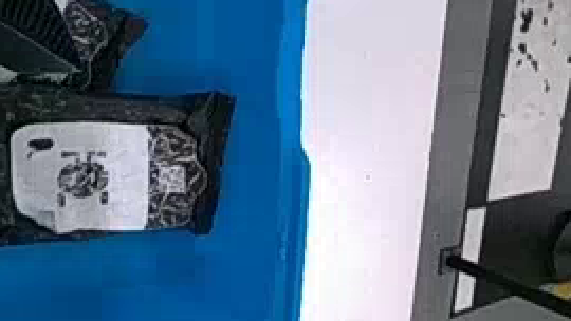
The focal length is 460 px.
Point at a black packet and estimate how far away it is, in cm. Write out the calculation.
Pixel: (91, 165)
Opposite edges: (88, 95), (102, 236)
Apparent size = √((102 - 88)² + (236 - 95)²) = 142 px
Real size ≈ 6.9 cm
Depth = focal length · real size / apparent size = 460 · 6.9 / 142 = 22.4 cm
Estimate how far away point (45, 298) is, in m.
0.27
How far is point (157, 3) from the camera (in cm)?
25.6
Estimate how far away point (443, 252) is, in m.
1.65
